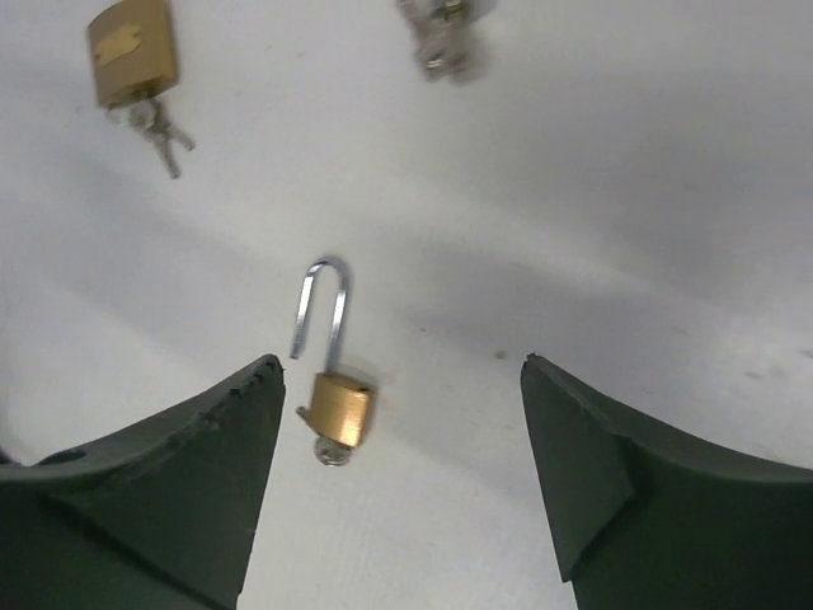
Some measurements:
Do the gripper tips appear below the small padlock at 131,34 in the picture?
yes

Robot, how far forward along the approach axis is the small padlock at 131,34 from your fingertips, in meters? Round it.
0.19m

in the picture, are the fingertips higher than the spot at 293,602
yes

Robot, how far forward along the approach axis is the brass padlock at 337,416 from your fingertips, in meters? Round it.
0.02m

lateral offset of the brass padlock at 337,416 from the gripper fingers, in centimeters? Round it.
left: 3cm

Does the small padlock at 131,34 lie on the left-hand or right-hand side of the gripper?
left

